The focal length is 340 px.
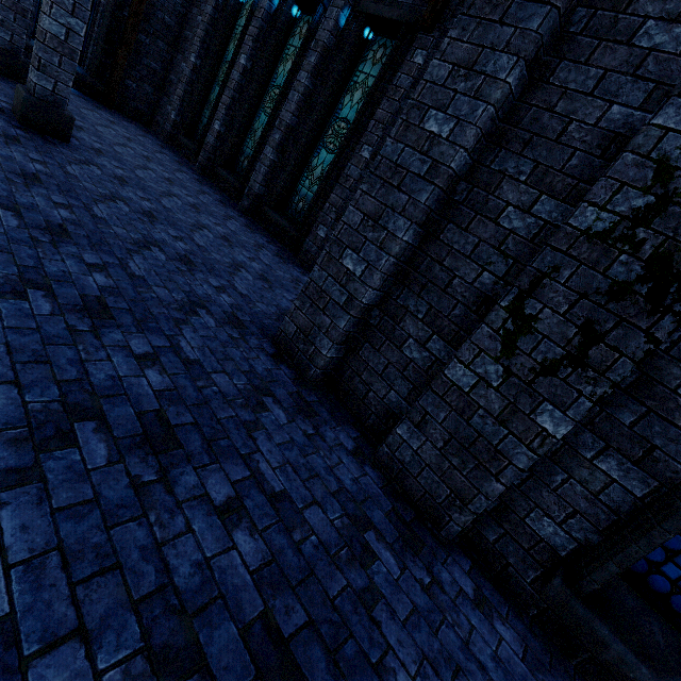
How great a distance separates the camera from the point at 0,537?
149 cm

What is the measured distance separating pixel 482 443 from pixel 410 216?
2.16 meters

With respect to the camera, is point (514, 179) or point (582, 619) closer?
point (582, 619)

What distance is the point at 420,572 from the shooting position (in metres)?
2.60

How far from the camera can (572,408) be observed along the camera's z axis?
248 centimetres

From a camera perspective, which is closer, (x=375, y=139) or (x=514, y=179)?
(x=514, y=179)

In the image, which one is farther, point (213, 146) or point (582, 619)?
point (213, 146)

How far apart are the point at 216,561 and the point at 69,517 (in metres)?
0.77

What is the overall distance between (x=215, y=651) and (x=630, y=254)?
11.0 feet

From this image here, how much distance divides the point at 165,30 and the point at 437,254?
15076mm

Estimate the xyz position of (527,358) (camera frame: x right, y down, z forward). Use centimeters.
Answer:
(146, 14, 267)

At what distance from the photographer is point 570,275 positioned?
2.52m

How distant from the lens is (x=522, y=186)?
2.98m

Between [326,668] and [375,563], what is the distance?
2.52 ft

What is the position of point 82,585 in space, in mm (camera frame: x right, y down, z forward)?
(-1144, 1088, 1510)

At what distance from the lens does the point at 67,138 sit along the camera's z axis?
6348mm

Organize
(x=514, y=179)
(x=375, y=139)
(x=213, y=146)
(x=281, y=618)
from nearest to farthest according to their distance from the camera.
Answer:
(x=281, y=618) < (x=514, y=179) < (x=375, y=139) < (x=213, y=146)

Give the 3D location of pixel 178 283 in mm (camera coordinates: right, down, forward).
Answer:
(-2038, -715, 4277)

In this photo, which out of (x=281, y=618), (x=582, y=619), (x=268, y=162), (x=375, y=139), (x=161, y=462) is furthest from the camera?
(x=268, y=162)

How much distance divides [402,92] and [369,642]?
28.0 ft

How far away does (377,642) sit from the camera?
200 cm

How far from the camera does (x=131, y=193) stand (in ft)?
20.0

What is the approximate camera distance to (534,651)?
8.45ft
